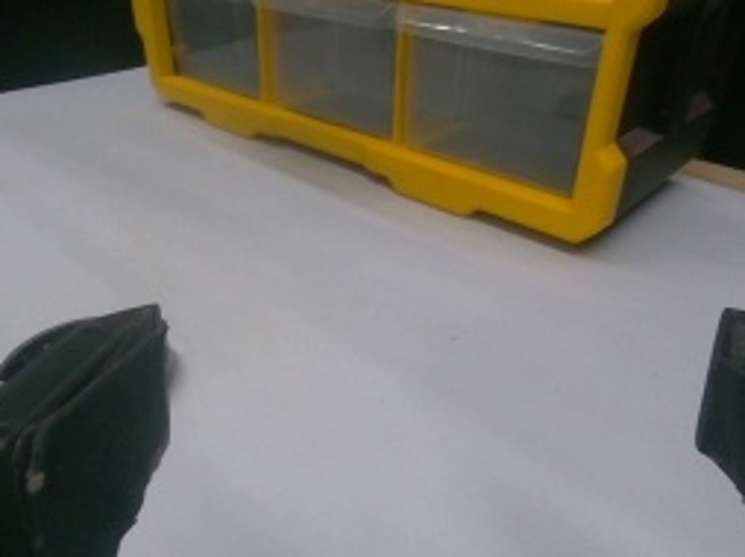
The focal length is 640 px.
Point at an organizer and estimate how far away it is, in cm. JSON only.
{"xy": [491, 74], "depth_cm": 32.6}
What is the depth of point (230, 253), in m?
0.33
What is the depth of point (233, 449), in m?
0.21
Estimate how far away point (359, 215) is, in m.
0.36
